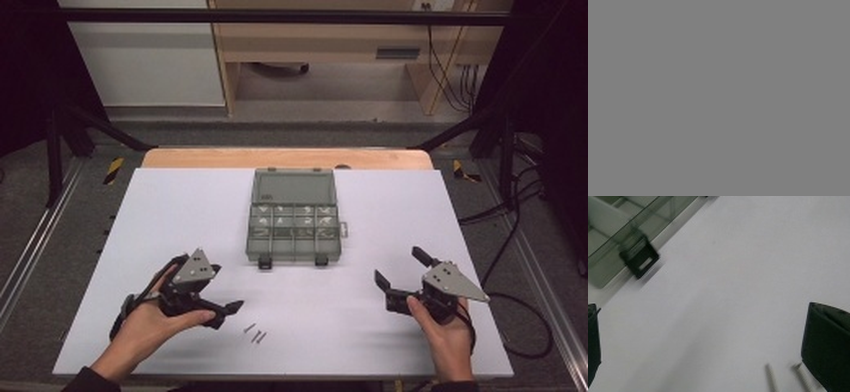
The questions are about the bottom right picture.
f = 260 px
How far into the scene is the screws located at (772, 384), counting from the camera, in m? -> 0.174 m
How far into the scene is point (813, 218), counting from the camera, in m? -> 0.266 m
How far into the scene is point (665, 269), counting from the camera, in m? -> 0.212 m
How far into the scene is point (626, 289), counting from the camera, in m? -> 0.196 m
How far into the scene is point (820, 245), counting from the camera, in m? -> 0.248 m
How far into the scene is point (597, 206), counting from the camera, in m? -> 0.194 m
